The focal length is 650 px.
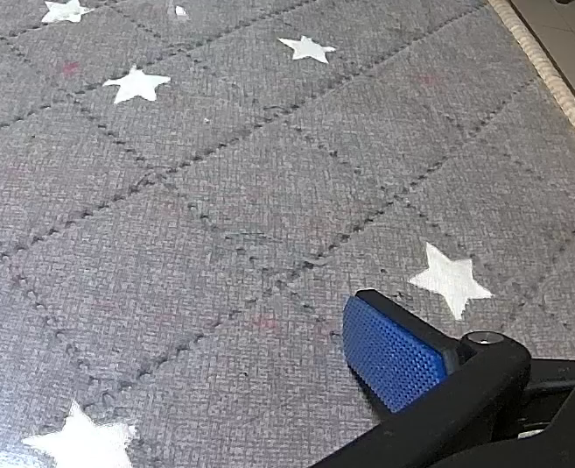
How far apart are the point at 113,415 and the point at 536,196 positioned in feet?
0.499

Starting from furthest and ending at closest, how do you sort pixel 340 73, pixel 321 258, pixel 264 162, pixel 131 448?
pixel 340 73 → pixel 264 162 → pixel 321 258 → pixel 131 448

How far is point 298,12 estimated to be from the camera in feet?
0.921

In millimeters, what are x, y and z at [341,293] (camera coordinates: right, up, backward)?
(14, -15, -170)

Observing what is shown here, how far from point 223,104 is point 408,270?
0.289 feet

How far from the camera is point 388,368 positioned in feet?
0.386

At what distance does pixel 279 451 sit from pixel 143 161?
100 mm

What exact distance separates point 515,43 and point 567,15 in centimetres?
200.2

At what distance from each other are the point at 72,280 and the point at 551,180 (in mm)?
163

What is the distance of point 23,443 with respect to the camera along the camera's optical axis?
12.5 centimetres

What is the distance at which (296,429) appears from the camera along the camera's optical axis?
139mm

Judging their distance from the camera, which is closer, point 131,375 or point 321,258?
point 131,375

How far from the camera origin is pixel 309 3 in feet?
0.944

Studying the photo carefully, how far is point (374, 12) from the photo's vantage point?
29.2cm

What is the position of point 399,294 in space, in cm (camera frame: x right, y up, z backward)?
(3.0, -1.6, -17.2)

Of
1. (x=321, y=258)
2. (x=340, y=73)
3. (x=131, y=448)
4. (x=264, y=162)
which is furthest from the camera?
(x=340, y=73)

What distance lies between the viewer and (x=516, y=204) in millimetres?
206

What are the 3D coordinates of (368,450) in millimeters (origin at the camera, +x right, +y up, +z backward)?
(10, -24, -69)

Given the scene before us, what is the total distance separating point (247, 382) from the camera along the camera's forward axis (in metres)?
0.146

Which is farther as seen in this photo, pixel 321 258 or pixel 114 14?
pixel 114 14

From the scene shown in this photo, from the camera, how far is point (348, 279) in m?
0.173

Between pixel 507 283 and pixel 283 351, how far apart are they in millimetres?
70

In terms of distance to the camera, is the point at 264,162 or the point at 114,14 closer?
the point at 264,162
